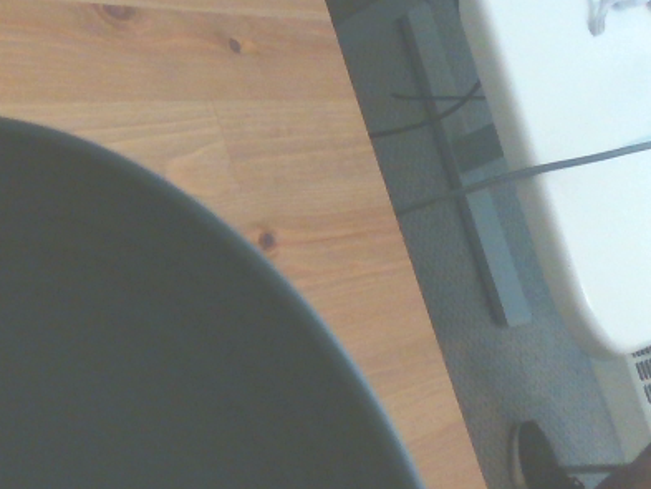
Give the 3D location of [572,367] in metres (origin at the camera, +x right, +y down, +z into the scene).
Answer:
(0.561, 0.281, 2.349)

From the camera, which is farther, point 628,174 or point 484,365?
point 484,365

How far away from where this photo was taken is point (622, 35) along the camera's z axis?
0.870 metres

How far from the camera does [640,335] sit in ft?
2.307

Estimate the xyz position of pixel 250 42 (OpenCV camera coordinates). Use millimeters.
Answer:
(-39, -107, 533)

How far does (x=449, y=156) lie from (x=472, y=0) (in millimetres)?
1612

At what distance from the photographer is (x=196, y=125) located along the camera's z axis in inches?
18.84

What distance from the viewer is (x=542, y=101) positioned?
72.3 cm

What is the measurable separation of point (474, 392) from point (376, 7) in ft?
3.907

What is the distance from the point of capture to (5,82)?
1.329ft

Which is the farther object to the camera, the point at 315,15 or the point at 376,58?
the point at 376,58

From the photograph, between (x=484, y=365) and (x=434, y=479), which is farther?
(x=484, y=365)

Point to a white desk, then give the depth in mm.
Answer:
(588, 120), 767 mm

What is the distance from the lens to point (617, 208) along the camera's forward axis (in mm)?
748

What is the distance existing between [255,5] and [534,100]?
24.9 centimetres

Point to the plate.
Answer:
[24,418]

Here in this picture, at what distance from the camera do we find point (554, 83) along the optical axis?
0.746 m

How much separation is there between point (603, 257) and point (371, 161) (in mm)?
218

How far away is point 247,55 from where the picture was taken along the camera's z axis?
527 millimetres
